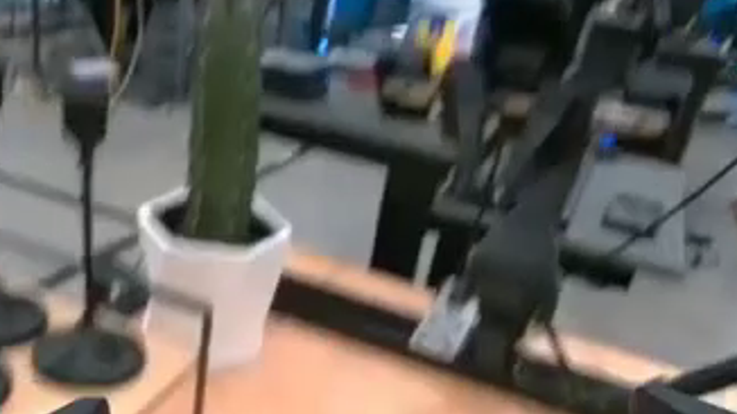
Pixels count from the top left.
how about the spot at pixel (243,39), is it farther than 81 centimeters from the camera
Answer yes or no. -> no
Estimate the camera's range to the spot at pixel (505,96). -> about 46.2 centimeters
For the spot at pixel (430,184) and the spot at pixel (674,376), which is farther from the camera? -> the spot at pixel (430,184)
how far past the spot at pixel (552,408) is the spot at pixel (1,23), depth-wise -> about 437.0 centimeters
